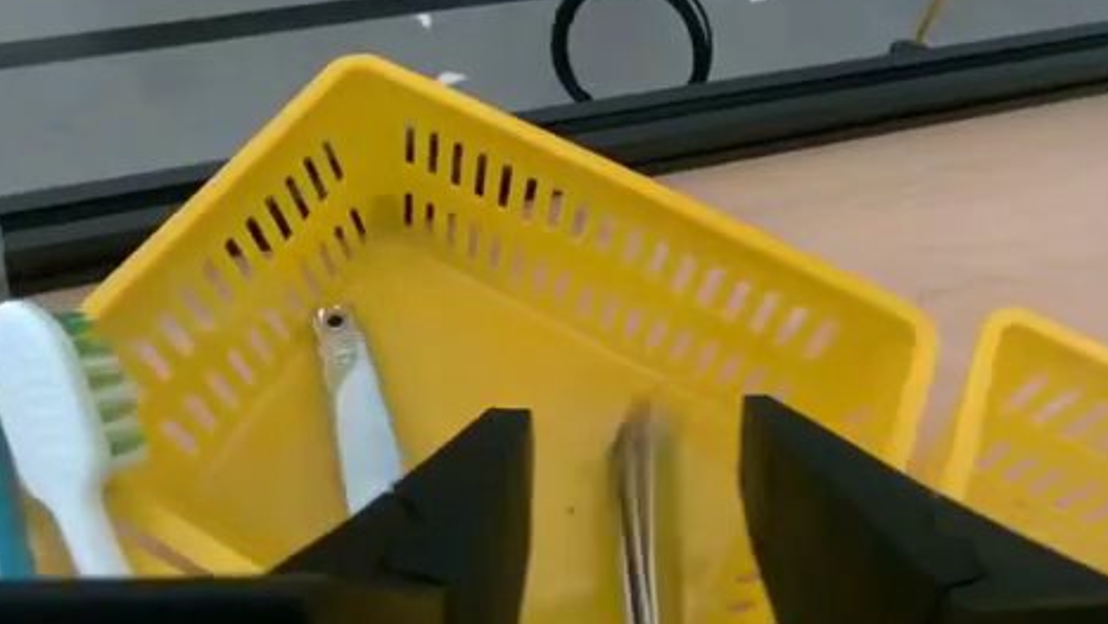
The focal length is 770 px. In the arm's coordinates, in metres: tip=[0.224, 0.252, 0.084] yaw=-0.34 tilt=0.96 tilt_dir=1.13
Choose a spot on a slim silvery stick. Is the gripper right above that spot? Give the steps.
Slim silvery stick: at (637, 542)
Spot straight below the gripper: (554, 576)
Offset right in the image ≈ 0.019 m
Offset up in the image ≈ 0.008 m
Image right, in the arm's axes = (cos(yaw), sin(yaw)) = (cos(-0.34), sin(-0.34)) = (0.943, -0.333)
Image up, in the arm's axes = (-sin(yaw), cos(yaw)) = (0.333, 0.943)
Move = offset right · image right + offset up · image up = 0.019 · (0.943, -0.333) + 0.008 · (0.333, 0.943) = (0.021, 0.001) m
Goal = tip + move = (0.224, 0.252) + (0.021, 0.001) = (0.245, 0.253) m
Distance to move = √(0.021² + 0.001²) = 0.021 m
Lined up (within 0.02 m)? 0.021 ≥ 0.02, so no
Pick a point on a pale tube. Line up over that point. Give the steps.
Pale tube: at (359, 423)
Spot straight below the gripper: (554, 576)
Offset right in the image ≈ -0.049 m
Offset up in the image ≈ 0.033 m
Image right, in the arm's axes = (cos(yaw), sin(yaw)) = (cos(-0.34), sin(-0.34)) = (0.943, -0.333)
Image up, in the arm's axes = (-sin(yaw), cos(yaw)) = (0.333, 0.943)
Move = offset right · image right + offset up · image up = -0.049 · (0.943, -0.333) + 0.033 · (0.333, 0.943) = (-0.035, 0.047) m
Goal = tip + move = (0.224, 0.252) + (-0.035, 0.047) = (0.189, 0.299) m
Distance to move = √((-0.035)² + 0.047²) = 0.059 m
Lined up before moving (within 0.02 m)? 0.059 ≥ 0.02, so no
